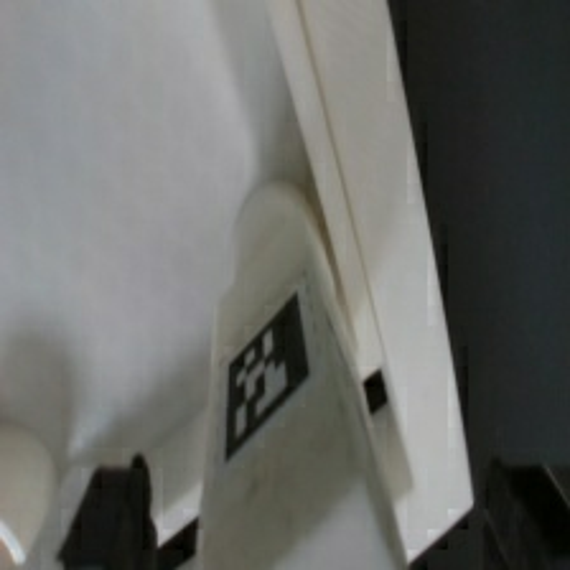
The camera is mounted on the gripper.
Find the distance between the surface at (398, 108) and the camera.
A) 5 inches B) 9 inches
A) 5 inches
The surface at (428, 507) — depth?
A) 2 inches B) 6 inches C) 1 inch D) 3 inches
B) 6 inches
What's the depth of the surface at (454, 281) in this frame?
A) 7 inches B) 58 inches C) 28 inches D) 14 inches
A) 7 inches
